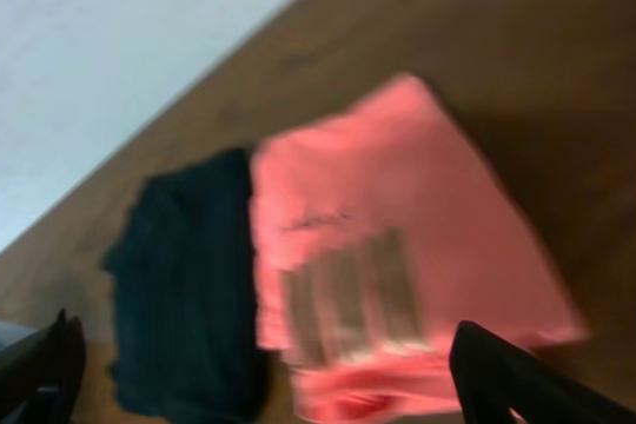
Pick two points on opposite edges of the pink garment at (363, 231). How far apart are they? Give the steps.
True span ~ 16.3 cm
Endpoints: (304, 127), (455, 392)
Span in pixels = sqrt((455 - 304)**2 + (392 - 127)**2) = 305 px
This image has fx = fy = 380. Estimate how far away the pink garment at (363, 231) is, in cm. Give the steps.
Depth = focal length * true span / span in pixels = 380 * 16.3 / 305 = 20.3 cm
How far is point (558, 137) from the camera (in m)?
0.19
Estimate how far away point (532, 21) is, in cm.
21.3
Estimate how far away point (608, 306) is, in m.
0.16
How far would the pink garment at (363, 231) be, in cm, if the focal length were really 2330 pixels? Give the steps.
Depth = focal length * true span / span in pixels = 2330 * 16.3 / 305 = 124.5 cm
